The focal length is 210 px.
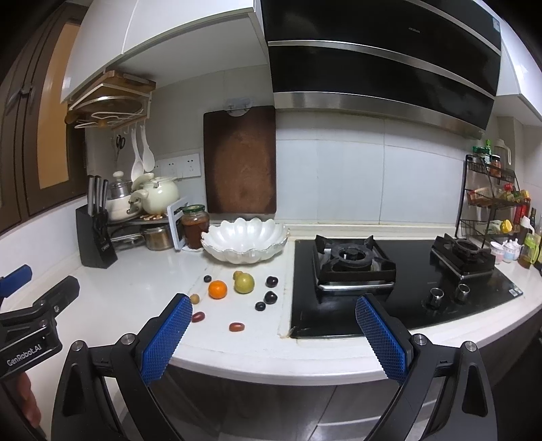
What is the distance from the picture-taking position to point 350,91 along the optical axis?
1.615 feet

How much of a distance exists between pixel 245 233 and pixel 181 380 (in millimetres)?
548

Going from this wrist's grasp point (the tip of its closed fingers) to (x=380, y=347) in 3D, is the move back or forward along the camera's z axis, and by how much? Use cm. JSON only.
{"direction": "back", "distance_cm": 5.2}

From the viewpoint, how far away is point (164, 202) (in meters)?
0.675

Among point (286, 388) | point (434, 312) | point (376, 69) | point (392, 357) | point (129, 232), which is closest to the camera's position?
point (392, 357)

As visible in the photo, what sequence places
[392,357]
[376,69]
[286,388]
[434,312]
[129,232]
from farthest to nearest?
[129,232] → [376,69] → [434,312] → [286,388] → [392,357]

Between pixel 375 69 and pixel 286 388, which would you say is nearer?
pixel 286 388

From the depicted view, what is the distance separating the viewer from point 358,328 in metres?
0.346

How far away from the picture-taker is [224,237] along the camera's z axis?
0.741 metres

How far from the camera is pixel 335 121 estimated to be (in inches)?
25.20

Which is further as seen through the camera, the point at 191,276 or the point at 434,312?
the point at 191,276

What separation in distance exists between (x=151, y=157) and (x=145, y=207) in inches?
7.56

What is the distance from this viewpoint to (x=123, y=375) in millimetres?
46

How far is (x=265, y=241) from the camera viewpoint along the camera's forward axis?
2.418ft

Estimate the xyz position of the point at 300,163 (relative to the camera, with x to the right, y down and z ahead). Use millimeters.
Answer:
(96, -247, 714)

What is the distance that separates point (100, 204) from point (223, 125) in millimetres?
522

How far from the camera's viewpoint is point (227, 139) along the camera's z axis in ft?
2.235

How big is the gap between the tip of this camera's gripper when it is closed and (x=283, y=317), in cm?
30.5

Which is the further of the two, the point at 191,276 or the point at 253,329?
the point at 191,276

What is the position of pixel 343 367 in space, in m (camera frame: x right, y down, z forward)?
(0.113, 0.217, 0.274)

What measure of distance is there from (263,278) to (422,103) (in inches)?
29.67

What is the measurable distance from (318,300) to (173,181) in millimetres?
654

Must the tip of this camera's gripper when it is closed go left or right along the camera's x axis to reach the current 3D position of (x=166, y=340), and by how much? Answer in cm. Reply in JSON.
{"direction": "left", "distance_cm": 5.0}

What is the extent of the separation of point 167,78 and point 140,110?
161mm

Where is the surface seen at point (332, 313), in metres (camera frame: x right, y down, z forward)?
(0.120, 0.164, 0.395)

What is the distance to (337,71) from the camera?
46.0cm

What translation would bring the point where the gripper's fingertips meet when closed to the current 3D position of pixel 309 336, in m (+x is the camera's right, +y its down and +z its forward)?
(0.063, 0.149, 0.212)
